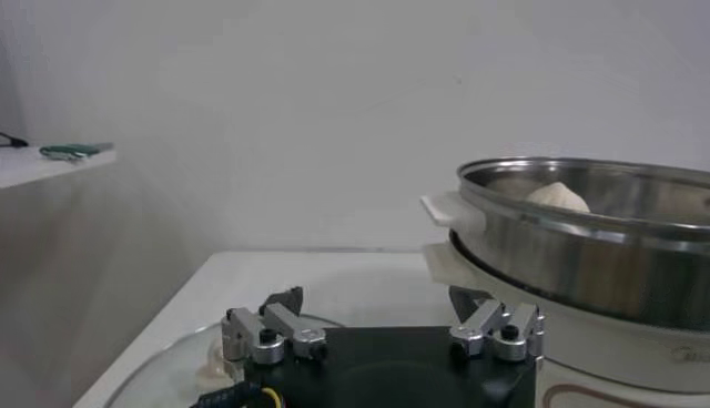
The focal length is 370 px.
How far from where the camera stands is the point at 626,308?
246mm

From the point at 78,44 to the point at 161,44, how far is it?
0.146 meters

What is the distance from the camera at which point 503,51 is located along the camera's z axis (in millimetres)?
627

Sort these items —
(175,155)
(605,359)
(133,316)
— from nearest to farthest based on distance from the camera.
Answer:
1. (605,359)
2. (175,155)
3. (133,316)

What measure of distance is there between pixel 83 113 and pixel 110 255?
0.283 meters

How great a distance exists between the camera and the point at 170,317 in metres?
0.504

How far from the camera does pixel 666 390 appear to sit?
26.1 cm

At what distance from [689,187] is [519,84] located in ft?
1.047

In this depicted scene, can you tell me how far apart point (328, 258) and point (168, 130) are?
382 mm

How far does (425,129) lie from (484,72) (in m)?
0.139

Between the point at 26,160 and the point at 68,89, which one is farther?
the point at 68,89

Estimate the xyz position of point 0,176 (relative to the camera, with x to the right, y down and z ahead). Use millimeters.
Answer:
(-399, -34, 403)

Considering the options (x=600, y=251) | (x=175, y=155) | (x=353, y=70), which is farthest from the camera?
(x=175, y=155)

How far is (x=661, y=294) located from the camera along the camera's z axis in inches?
9.25

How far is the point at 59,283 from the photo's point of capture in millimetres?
762

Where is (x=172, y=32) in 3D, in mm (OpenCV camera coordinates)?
(-320, -301, 621)

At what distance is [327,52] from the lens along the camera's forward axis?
2.065 ft

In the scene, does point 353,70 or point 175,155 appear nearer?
point 353,70

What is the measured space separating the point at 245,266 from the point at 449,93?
1.575 ft

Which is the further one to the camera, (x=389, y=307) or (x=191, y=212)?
(x=191, y=212)

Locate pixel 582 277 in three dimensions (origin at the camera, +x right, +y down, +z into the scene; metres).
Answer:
(0.159, 0.049, 0.255)

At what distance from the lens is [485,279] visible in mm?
319

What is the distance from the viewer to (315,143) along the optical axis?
676 millimetres
